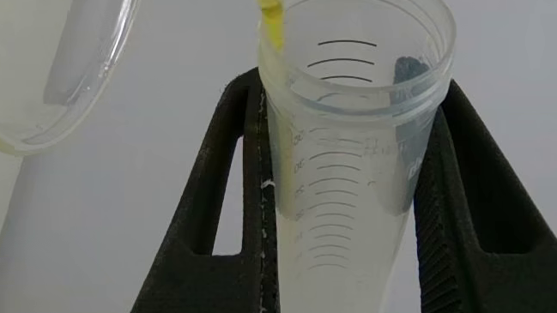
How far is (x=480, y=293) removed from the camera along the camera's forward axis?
4.17 inches

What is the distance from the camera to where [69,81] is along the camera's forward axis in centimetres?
35.4

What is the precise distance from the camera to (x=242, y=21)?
36.2cm

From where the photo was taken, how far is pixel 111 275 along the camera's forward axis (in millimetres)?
346

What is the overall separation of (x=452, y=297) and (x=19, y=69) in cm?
26.5

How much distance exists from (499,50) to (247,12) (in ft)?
0.560

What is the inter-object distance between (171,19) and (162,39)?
0.049 feet

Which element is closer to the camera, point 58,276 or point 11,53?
point 11,53

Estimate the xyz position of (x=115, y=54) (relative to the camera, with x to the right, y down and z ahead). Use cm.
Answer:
(-10.4, -6.6, 35.7)

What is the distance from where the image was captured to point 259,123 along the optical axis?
0.157 metres

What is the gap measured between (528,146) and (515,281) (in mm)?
280

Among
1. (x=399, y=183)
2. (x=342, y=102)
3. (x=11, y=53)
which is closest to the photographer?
(x=342, y=102)

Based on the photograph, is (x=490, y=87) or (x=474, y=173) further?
(x=490, y=87)

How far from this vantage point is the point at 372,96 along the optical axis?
0.422 feet

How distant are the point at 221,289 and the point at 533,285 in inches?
2.34

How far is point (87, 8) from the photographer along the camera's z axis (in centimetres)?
35.9

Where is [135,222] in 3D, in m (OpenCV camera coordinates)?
(-0.087, 0.040, 0.349)

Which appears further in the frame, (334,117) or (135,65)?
(135,65)

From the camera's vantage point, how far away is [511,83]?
0.364 metres

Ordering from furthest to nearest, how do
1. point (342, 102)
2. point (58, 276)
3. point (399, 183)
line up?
point (58, 276) → point (399, 183) → point (342, 102)

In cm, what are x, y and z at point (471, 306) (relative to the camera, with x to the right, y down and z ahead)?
(3.7, 2.8, 10.7)

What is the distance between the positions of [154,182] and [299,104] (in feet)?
0.764

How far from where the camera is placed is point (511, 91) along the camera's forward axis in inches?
14.30
